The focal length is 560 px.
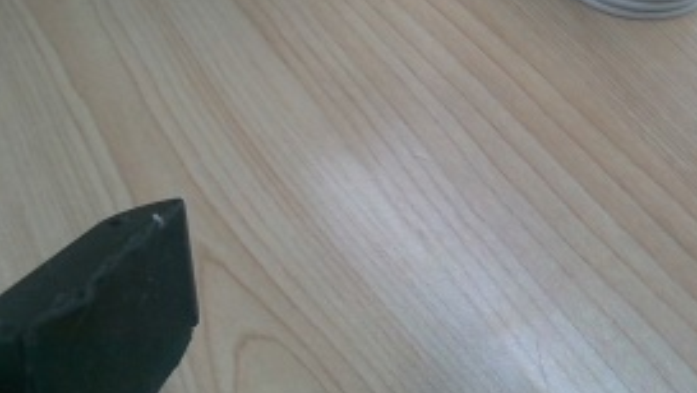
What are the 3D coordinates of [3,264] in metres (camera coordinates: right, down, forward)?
(-0.099, 0.019, 0.174)

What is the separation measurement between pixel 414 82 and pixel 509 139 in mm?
40

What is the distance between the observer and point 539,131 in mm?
184

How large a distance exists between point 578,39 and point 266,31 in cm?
12.0

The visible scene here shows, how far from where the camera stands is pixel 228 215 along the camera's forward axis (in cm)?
17.7

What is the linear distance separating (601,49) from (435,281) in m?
0.116

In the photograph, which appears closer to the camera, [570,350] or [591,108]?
[570,350]

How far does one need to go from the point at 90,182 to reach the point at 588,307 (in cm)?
15.8

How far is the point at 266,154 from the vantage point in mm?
187

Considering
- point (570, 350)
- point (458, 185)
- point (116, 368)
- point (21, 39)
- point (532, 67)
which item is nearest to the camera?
point (116, 368)

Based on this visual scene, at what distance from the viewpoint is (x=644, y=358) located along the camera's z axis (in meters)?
0.145

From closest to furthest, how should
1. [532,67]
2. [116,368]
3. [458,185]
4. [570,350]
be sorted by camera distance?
[116,368]
[570,350]
[458,185]
[532,67]

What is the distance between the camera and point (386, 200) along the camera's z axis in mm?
175

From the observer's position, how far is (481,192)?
174 millimetres

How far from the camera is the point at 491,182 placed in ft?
0.577

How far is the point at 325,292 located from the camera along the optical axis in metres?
0.162

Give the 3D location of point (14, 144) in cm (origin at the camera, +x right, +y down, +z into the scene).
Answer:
(-10.9, -1.8, 19.6)

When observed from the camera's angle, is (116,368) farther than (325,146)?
No

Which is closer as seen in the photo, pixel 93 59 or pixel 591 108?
pixel 591 108

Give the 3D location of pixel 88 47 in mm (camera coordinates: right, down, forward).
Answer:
(-96, -56, 217)

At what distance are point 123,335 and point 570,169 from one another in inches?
5.76

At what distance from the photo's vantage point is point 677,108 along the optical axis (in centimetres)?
18.6

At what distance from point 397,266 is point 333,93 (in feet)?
0.229
